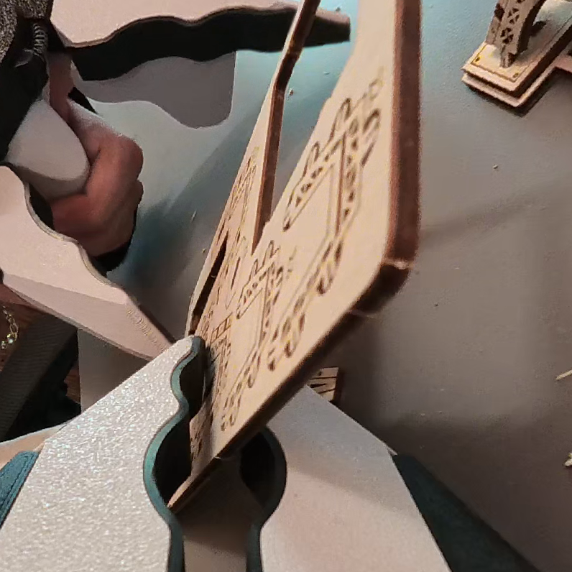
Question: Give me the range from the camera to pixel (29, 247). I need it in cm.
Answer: 17.7 centimetres

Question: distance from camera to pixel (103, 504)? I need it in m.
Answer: 0.077 metres

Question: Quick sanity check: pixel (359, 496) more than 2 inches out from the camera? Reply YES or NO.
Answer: YES

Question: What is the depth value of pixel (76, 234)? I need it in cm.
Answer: 24.3 centimetres

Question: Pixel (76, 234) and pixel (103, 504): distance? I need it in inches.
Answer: 7.3 inches

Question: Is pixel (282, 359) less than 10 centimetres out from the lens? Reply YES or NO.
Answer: YES

